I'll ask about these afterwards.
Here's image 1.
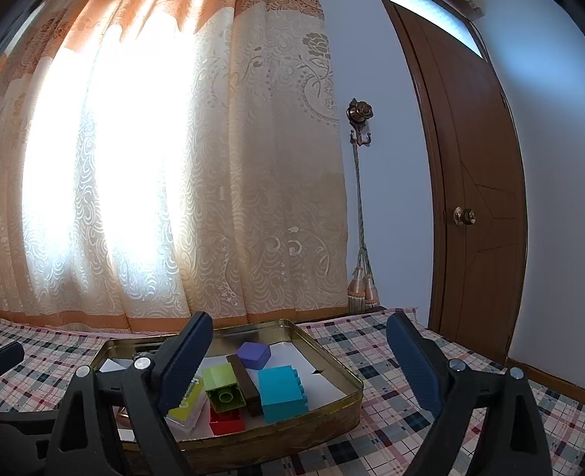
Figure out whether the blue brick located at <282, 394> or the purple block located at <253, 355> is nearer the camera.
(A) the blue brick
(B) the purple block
(A)
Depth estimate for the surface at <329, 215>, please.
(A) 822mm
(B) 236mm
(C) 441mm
(C)
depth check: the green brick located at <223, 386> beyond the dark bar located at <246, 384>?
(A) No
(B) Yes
(A)
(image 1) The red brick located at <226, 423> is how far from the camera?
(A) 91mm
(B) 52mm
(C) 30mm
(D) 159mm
(D)
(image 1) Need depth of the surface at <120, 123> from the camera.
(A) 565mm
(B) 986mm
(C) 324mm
(C)
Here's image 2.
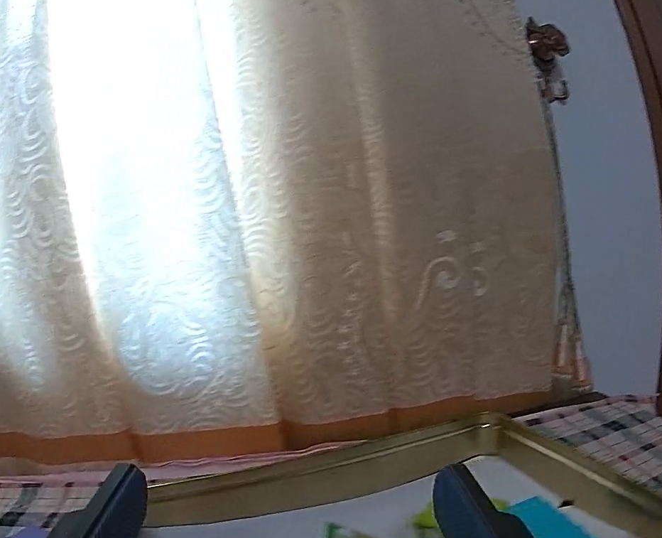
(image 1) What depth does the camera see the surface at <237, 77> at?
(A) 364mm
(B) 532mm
(A)
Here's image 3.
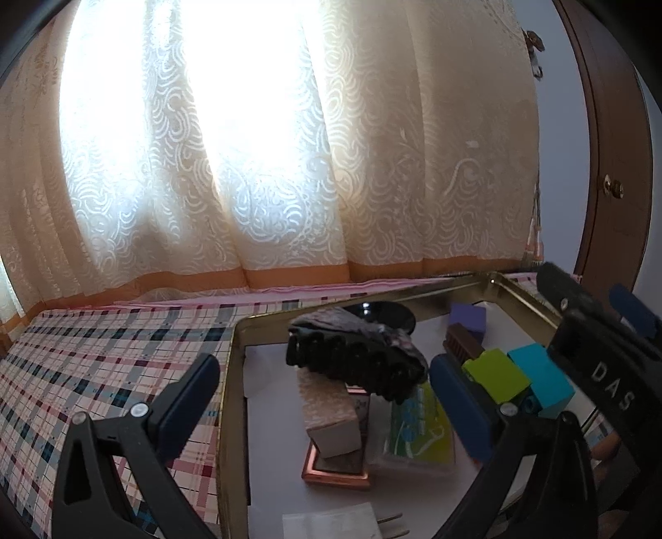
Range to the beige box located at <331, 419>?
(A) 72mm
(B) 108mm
(B)
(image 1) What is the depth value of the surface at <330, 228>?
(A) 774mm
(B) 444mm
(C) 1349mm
(B)
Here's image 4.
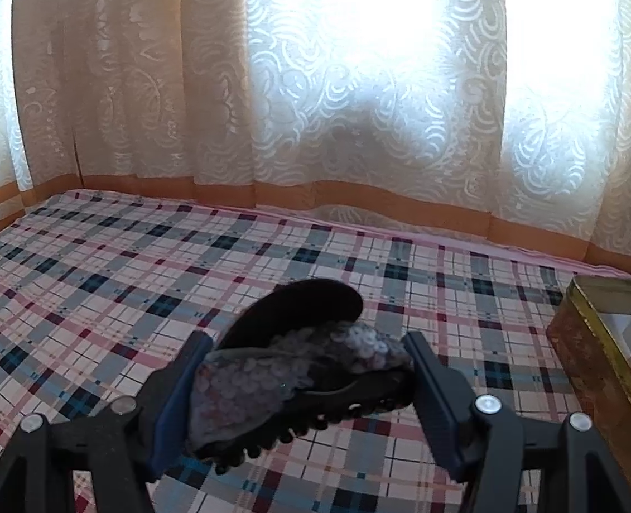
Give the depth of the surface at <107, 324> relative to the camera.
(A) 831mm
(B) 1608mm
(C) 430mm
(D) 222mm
(D)
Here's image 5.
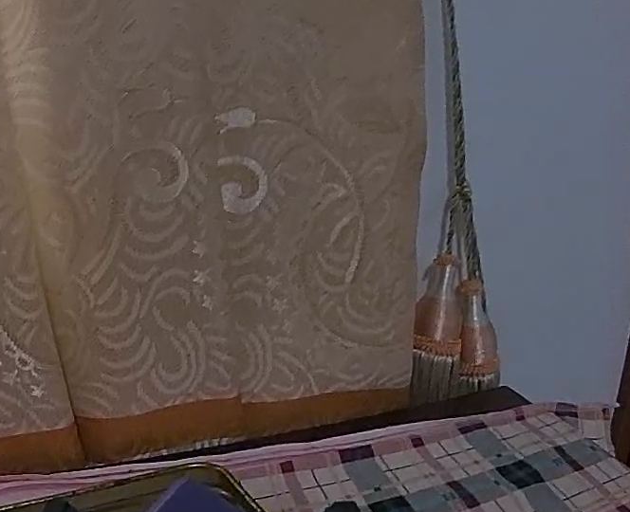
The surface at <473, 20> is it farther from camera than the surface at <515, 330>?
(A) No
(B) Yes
(A)
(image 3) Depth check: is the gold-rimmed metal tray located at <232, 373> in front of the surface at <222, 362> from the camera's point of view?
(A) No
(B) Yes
(B)
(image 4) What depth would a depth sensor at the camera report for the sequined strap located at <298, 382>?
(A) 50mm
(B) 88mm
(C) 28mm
(B)
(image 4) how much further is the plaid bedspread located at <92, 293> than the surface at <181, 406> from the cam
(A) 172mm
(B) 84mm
(A)
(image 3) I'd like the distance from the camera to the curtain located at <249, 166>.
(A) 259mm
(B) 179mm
(A)
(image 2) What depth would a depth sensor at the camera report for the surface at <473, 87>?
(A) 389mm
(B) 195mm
(A)
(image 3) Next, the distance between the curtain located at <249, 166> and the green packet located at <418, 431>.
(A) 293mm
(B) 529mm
(A)
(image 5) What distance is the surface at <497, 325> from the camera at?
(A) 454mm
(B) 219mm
(A)
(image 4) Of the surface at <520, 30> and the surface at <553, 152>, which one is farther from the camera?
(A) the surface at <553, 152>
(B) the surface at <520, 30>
(A)
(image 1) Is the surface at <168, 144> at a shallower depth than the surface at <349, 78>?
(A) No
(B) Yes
(B)
